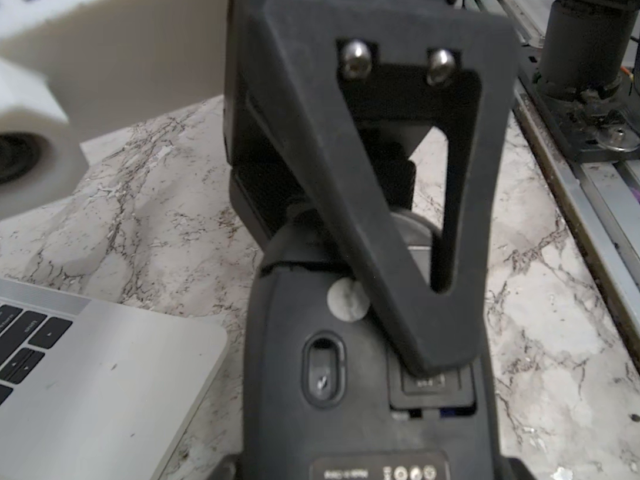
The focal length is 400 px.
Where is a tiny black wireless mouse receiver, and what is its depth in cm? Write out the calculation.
Location: (426, 386)
Endpoints: (388, 382), (473, 382)
Size in the image = 473 - 388 = 85 px
Physical size ~ 1.8 cm
Distance = focal length * physical size / size in the image = 400 * 1.8 / 85 = 8.5 cm
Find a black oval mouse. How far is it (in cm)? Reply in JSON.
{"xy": [347, 442], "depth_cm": 7.2}
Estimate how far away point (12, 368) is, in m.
0.199
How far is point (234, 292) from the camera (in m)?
0.233
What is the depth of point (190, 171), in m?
0.323
